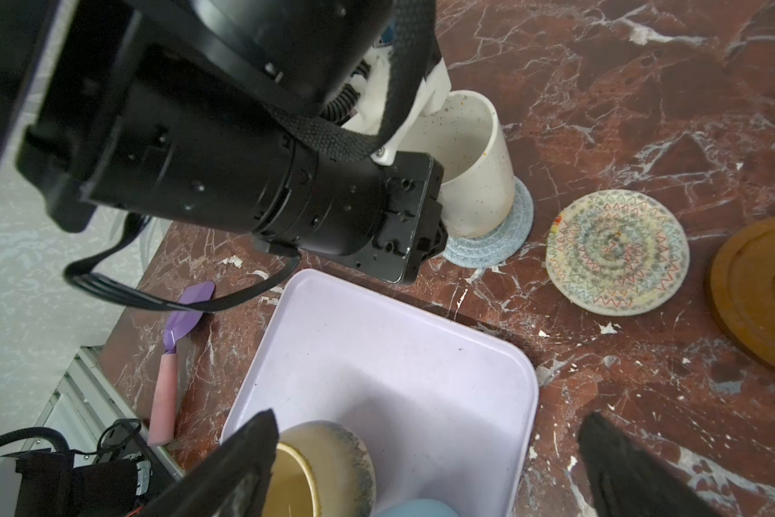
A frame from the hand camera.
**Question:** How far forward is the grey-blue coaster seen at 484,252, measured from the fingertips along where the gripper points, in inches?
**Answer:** 8.3

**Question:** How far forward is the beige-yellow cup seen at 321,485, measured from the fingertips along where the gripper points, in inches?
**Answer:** 2.3

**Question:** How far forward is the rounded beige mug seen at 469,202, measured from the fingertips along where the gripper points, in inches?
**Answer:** 6.4

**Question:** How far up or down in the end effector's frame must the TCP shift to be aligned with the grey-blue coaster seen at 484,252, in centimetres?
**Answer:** 5.1 down

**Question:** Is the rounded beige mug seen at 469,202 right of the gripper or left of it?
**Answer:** right

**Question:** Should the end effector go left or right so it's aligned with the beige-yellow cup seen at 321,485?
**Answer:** left

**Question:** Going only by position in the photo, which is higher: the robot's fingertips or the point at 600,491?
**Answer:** the robot's fingertips

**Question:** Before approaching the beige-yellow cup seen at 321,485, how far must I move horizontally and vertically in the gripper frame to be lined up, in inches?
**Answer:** 2.7 left / 5.6 down

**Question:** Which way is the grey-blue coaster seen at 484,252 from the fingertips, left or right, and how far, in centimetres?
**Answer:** 6.5 right

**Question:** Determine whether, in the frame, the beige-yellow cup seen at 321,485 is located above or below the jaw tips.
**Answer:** below

